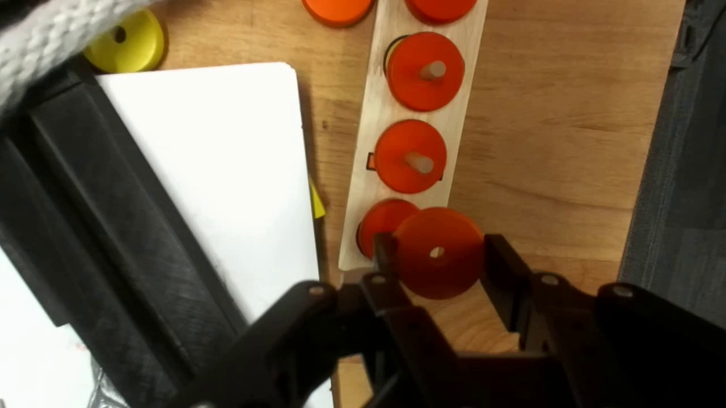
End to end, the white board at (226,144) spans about 11.2 cm.
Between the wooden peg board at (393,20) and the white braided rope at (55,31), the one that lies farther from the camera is the wooden peg board.
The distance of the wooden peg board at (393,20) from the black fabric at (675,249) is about 145.6 cm.
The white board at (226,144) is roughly 7.1 cm across.
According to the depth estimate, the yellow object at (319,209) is 21.1 cm from the camera.
